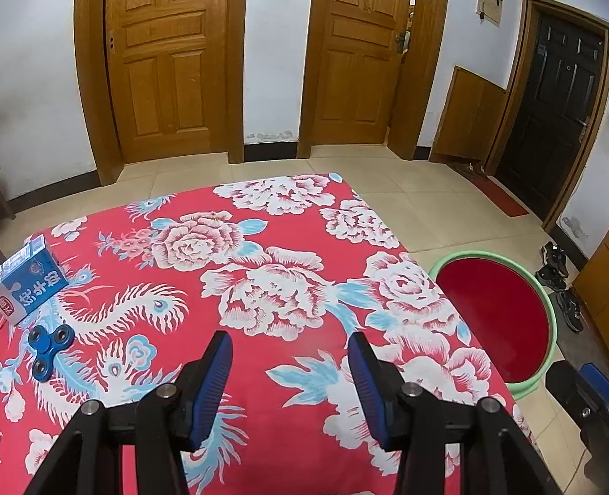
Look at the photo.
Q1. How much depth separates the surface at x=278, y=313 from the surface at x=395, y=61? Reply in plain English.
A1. Relative to the surface at x=278, y=313, the surface at x=395, y=61 is further back by 147.6 centimetres.

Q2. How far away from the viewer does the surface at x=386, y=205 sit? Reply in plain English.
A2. In this image, the depth of the surface at x=386, y=205 is roughly 148.8 centimetres.

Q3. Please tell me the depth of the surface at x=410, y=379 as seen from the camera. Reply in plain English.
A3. The z-distance from the camera to the surface at x=410, y=379 is 21.2 centimetres.

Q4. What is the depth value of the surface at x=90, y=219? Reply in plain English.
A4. The camera sees the surface at x=90, y=219 at a depth of 33.9 centimetres.

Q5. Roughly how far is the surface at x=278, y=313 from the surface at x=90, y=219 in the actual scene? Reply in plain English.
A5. The estimated distance from the surface at x=90, y=219 to the surface at x=278, y=313 is 34.5 centimetres.

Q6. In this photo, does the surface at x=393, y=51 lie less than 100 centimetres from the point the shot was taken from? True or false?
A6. False

